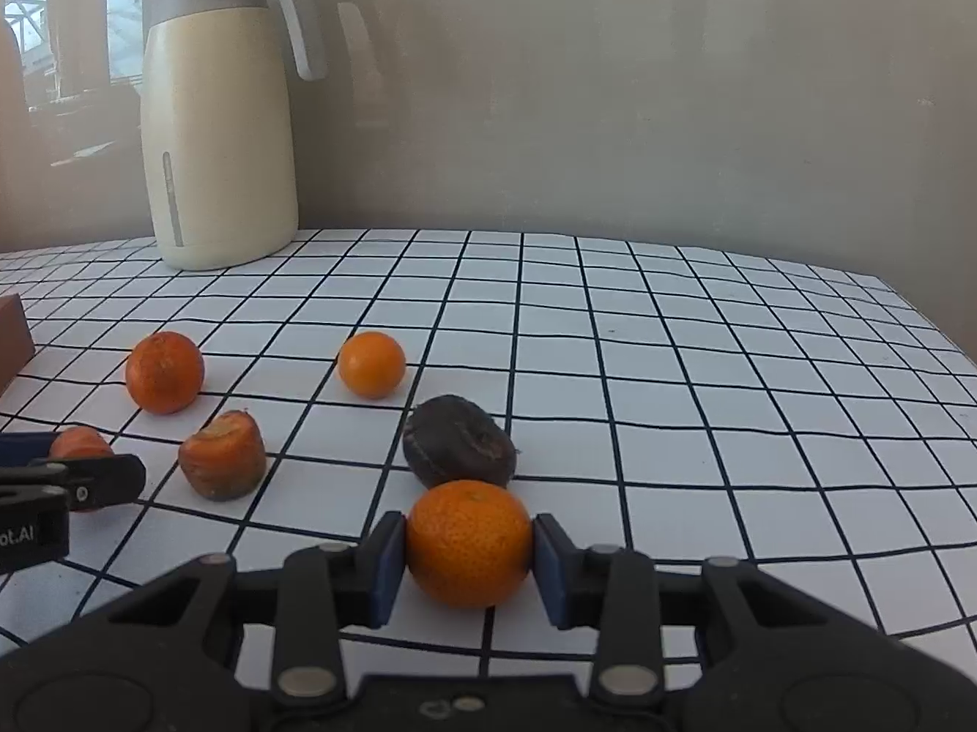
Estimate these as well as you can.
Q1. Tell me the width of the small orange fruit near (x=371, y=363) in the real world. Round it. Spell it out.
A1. three centimetres

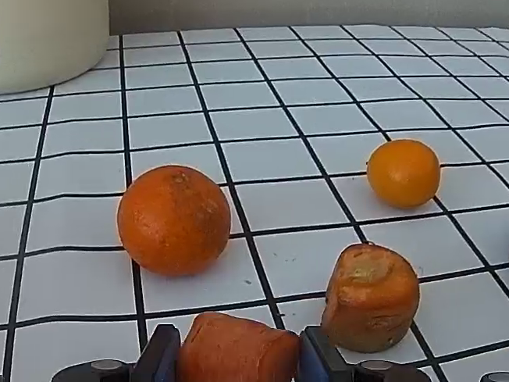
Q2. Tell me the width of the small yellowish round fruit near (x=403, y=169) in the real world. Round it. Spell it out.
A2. three centimetres

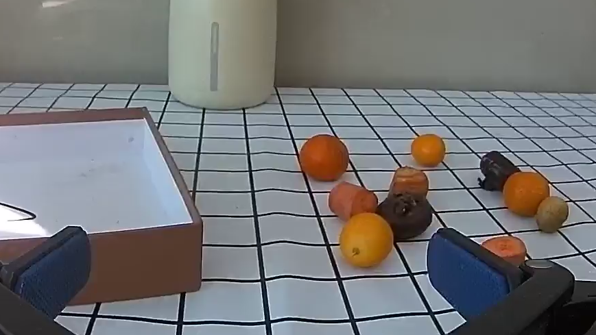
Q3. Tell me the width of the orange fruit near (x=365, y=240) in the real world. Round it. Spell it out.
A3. three centimetres

